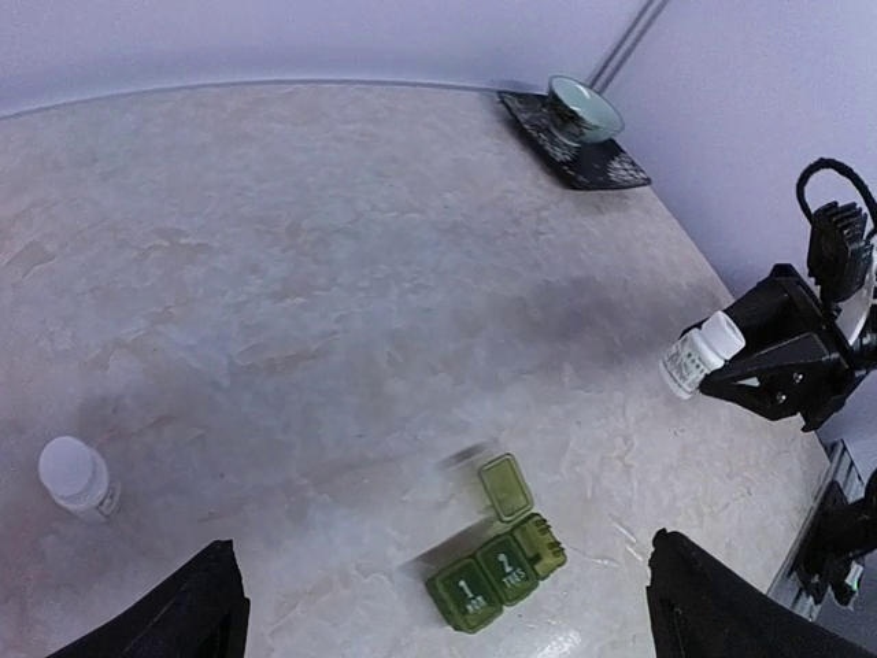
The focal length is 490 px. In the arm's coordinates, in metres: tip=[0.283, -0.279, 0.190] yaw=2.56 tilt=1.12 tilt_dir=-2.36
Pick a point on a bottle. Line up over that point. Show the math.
Bottle: pixel (74, 473)
Spot straight below the gripper: (315, 603)
Offset right in the picture ≈ -0.125 m
Offset up in the picture ≈ 0.032 m
Picture right, in the arm's axes = (cos(yaw), sin(yaw)) = (cos(2.56), sin(2.56)) = (-0.836, 0.549)
Picture up, in the arm's axes = (-sin(yaw), cos(yaw)) = (-0.549, -0.836)
Move = offset right × picture right + offset up × picture up = -0.125 × (-0.836, 0.549) + 0.032 × (-0.549, -0.836) = (0.087, -0.095) m
New position = tip + move = (0.283, -0.279) + (0.087, -0.095) = (0.370, -0.374) m
Length of the move = √(0.087² + (-0.095)²) = 0.129 m
Lined up already (within 0.02 m)? 0.129 ≥ 0.02, so no
